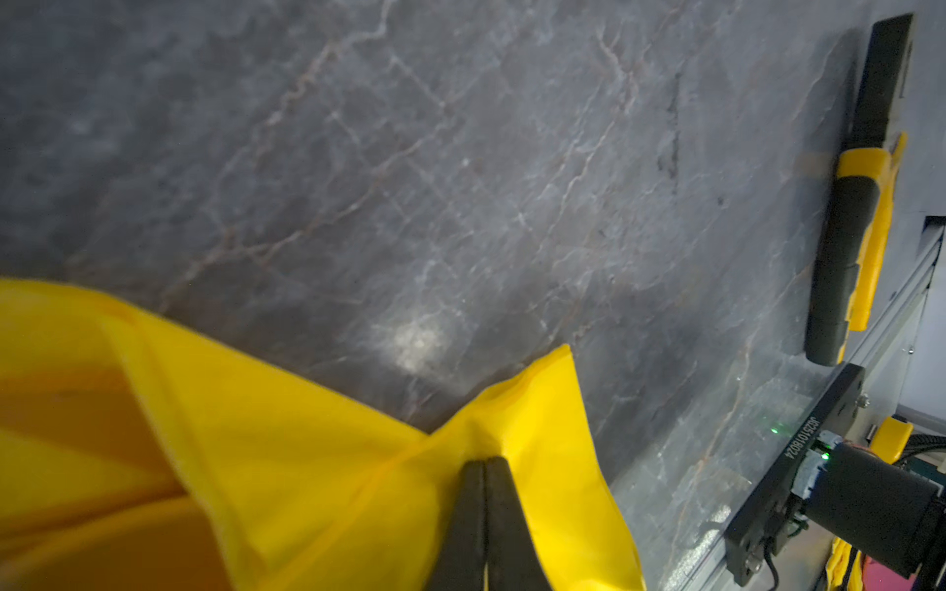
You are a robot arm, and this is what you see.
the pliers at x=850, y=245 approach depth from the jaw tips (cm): 10.6
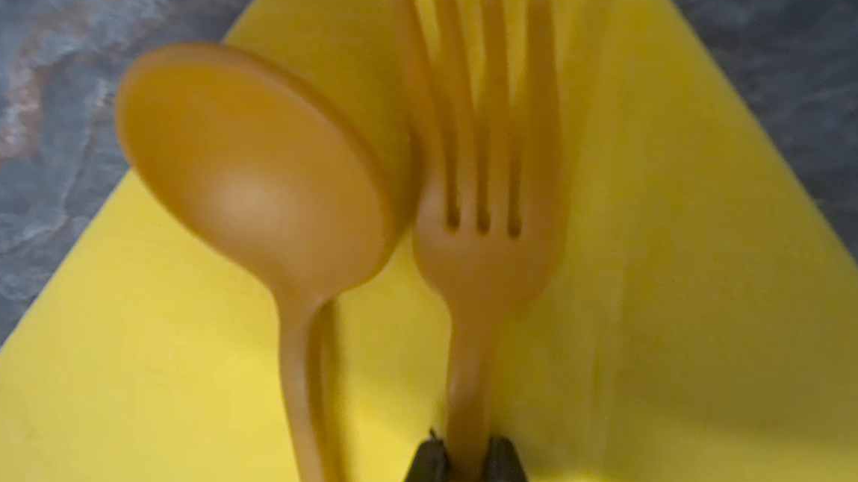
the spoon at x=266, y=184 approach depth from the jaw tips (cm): 0.5
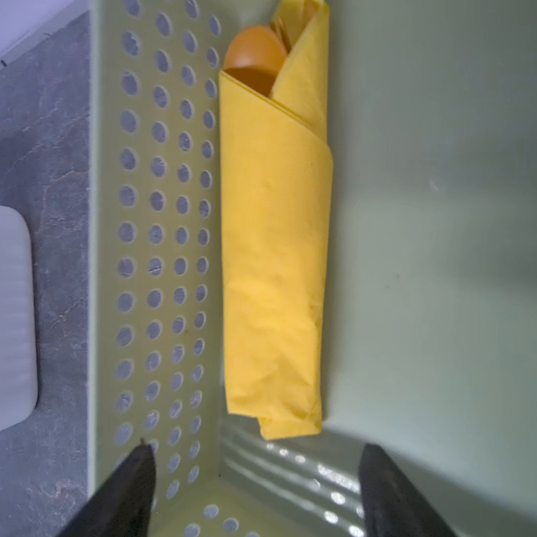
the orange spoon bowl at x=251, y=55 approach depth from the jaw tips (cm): 12.5
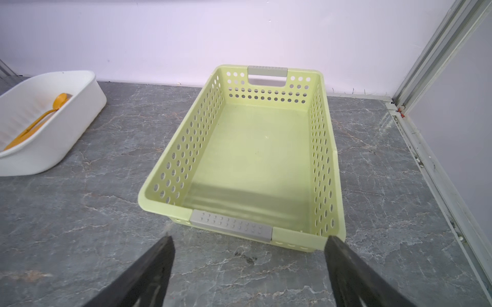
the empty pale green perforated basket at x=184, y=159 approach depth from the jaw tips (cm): 15.9
